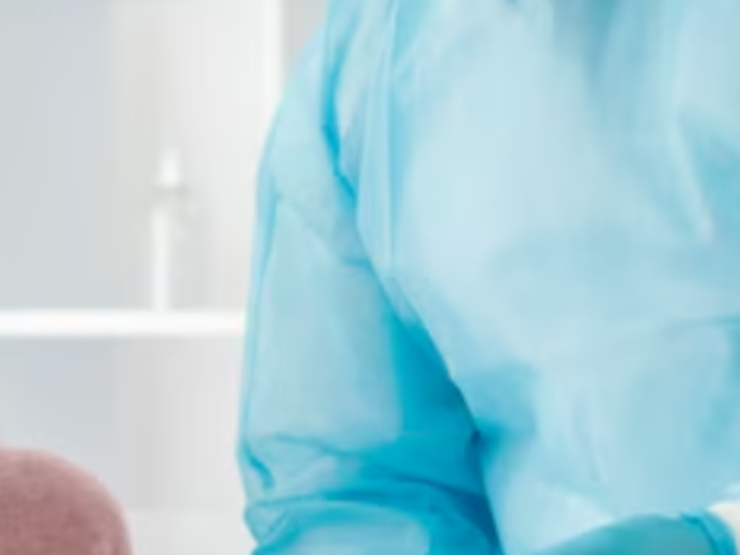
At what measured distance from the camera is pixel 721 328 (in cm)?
114

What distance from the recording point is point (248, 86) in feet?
9.14

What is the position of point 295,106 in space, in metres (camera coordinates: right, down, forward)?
(-0.04, -0.10, 1.34)

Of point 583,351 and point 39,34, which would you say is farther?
point 39,34

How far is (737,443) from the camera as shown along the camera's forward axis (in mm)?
1145

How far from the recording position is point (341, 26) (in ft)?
4.37

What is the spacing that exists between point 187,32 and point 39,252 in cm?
33

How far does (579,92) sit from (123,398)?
5.67 ft

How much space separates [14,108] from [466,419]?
4.61 feet

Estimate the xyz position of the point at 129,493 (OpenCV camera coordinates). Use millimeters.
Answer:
(-296, 267, 2847)

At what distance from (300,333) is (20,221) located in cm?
139

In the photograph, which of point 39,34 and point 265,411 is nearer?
point 265,411

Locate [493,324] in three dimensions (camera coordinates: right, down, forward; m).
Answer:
(0.06, 0.02, 1.21)

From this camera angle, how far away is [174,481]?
2827 mm

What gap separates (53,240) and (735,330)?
1.67 meters

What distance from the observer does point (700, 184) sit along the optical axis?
1141 millimetres

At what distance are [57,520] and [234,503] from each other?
1.13 metres

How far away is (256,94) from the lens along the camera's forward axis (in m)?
2.78

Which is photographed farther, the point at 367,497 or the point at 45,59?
the point at 45,59

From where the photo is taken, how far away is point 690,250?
1145mm

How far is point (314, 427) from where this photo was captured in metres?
1.31
